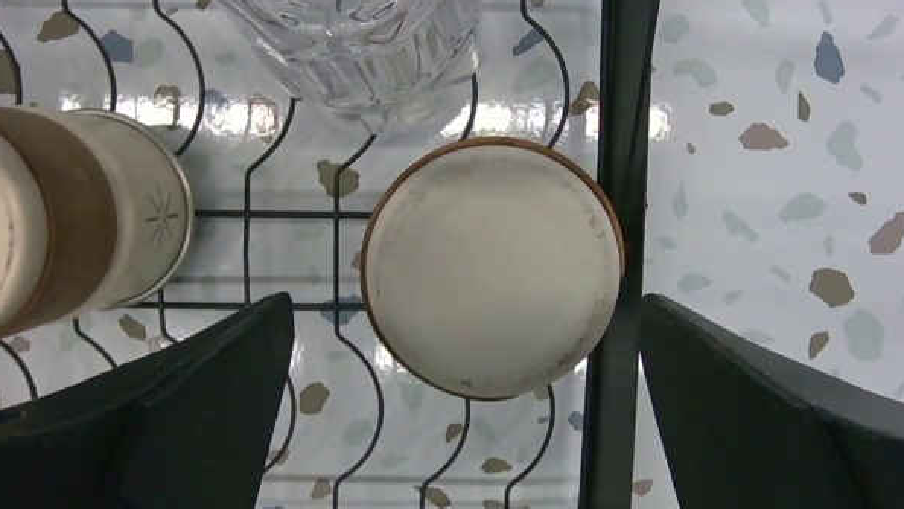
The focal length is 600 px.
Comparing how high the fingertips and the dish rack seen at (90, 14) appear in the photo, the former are lower.
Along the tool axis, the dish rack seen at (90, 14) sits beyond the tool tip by 150mm.
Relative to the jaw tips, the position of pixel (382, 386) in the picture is lower.
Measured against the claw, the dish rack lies left.
